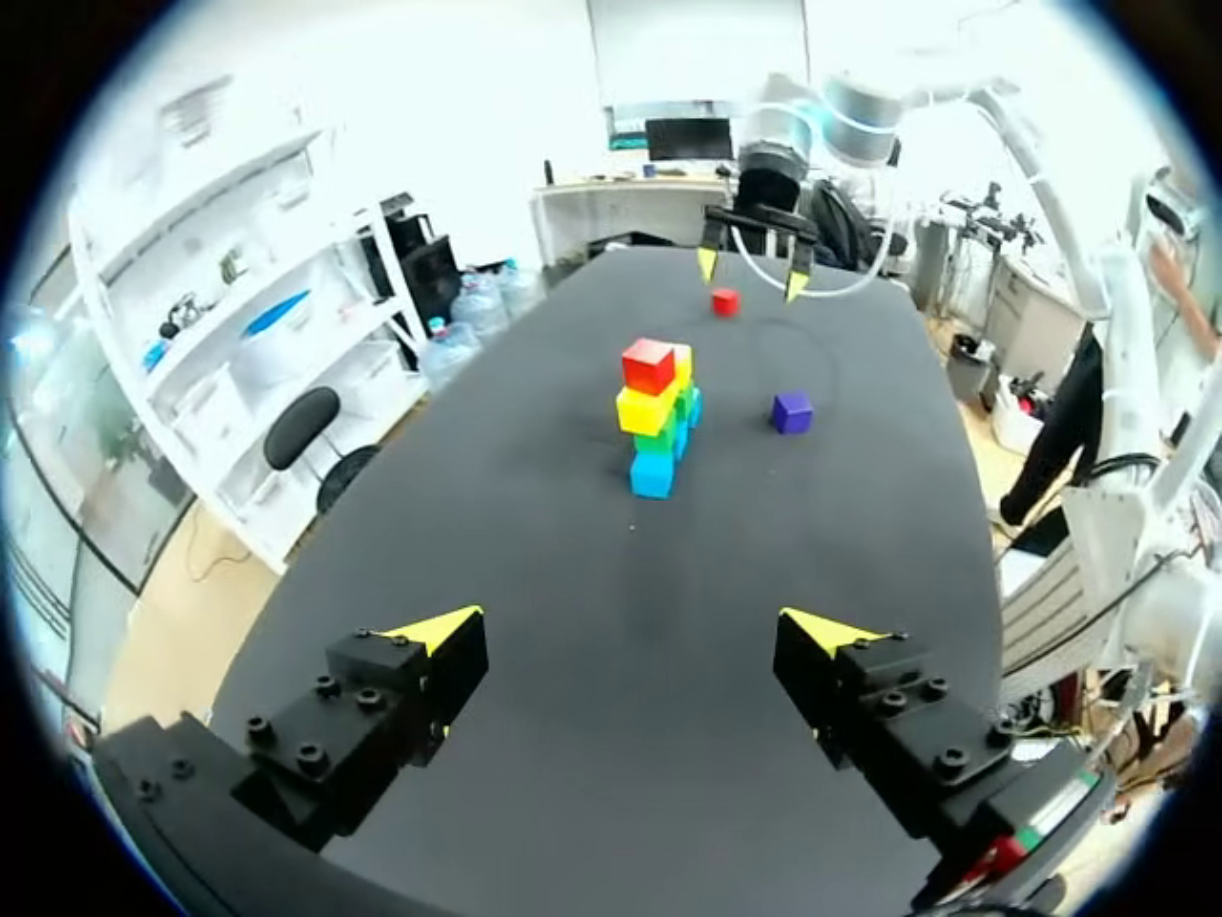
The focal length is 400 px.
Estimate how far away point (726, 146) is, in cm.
216.4
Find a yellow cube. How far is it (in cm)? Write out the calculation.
Location: (642, 411)
Edge pixels: (619, 415), (672, 406)
Apparent span = sqrt((672 - 619)^2 + (415 - 406)^2) = 54 px
Physical span ≈ 4.2 cm
Distance = focal length * physical span / apparent span = 400 * 4.2 / 54 = 31.1 cm
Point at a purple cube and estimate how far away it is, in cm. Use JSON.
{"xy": [791, 405], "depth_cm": 37.4}
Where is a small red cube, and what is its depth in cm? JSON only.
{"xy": [722, 297], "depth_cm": 55.6}
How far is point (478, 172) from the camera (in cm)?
196.5
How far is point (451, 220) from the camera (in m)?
1.966
